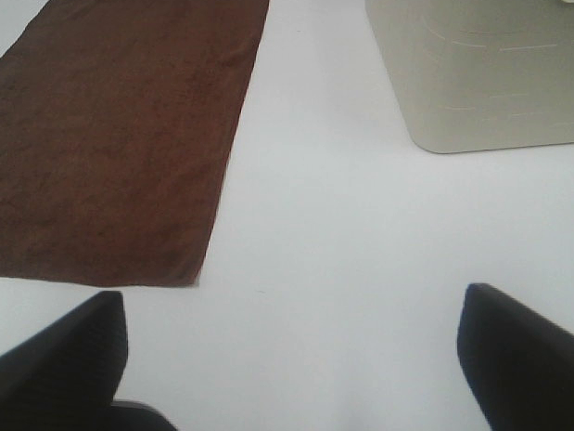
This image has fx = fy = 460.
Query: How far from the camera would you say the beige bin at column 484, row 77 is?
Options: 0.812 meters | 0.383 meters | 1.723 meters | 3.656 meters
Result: 0.383 meters
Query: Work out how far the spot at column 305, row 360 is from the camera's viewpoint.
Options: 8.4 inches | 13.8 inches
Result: 13.8 inches
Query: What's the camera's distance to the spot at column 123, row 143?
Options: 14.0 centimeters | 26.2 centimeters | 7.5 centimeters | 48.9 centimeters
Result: 48.9 centimeters
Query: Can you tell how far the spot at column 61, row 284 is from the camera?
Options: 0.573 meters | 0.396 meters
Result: 0.396 meters
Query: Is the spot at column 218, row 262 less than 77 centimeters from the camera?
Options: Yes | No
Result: Yes
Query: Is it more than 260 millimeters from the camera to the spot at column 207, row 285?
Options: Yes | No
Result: Yes
